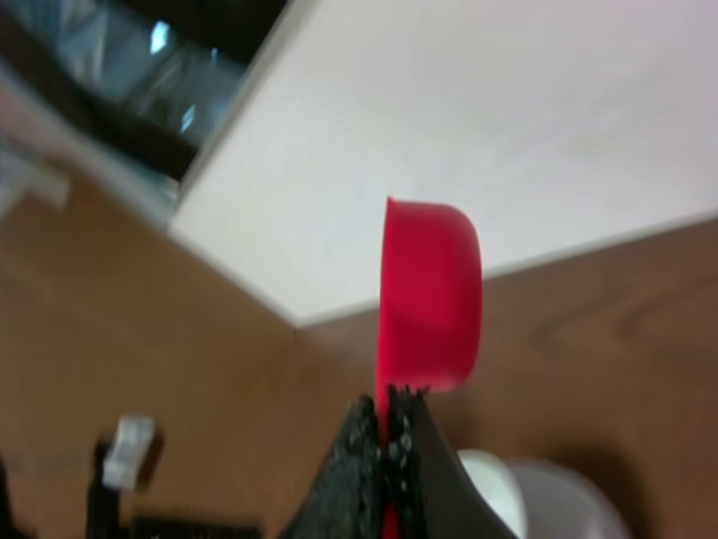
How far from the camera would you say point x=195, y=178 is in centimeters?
83.2 cm.

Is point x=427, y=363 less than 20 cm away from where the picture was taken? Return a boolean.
True

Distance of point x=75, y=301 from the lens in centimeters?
91.6 cm.

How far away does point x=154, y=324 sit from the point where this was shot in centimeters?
97.5 cm.

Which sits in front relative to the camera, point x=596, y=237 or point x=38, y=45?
Point x=596, y=237.

